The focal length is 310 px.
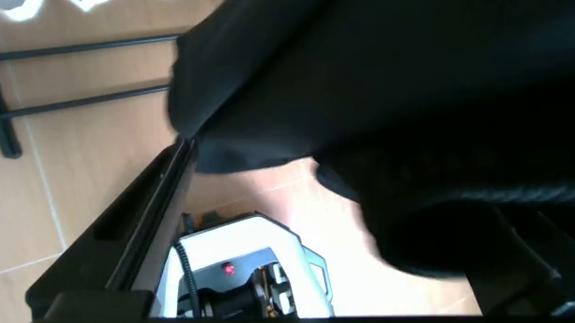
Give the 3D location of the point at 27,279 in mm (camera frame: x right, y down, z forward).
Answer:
(-737, 337, 864)

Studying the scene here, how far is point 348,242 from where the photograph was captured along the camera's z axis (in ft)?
4.202

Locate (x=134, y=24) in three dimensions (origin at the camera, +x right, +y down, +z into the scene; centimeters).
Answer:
(-50.6, -45.5, 100.7)

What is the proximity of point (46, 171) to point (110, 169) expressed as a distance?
0.552 feet

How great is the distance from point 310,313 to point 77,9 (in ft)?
3.833

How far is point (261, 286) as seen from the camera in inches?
36.59

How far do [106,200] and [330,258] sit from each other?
839 mm

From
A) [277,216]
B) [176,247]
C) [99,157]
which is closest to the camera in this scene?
[176,247]

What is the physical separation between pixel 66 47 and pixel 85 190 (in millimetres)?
441

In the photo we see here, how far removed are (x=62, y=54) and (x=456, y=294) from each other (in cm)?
187.3

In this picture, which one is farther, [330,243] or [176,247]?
[330,243]

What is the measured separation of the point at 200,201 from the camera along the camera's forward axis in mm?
1065

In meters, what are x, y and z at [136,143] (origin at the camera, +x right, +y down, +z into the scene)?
(-0.492, -0.059, 0.997)

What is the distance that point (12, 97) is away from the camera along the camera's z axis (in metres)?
0.881

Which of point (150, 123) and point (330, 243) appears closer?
point (150, 123)

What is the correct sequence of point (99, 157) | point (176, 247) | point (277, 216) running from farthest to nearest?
point (277, 216)
point (99, 157)
point (176, 247)

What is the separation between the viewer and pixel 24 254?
0.863 meters

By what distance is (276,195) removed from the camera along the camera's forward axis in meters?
1.176

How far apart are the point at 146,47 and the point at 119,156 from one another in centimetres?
37.7

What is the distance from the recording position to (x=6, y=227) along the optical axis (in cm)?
85.4

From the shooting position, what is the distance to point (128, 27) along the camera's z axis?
100.0 cm

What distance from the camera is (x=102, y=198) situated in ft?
3.106
